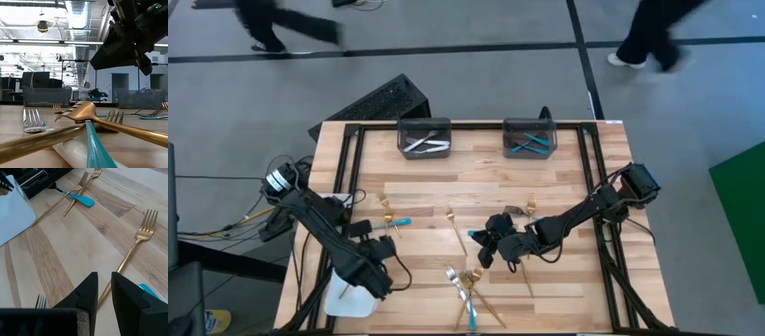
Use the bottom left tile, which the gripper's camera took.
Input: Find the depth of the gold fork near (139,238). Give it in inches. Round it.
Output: 9in.
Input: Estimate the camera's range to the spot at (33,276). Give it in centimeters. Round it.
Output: 27cm.
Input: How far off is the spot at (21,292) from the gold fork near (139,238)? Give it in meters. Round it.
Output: 0.22m.
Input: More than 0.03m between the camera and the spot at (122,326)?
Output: Yes.
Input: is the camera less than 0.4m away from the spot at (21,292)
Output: Yes.
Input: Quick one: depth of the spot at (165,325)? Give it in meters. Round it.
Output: 0.04m.
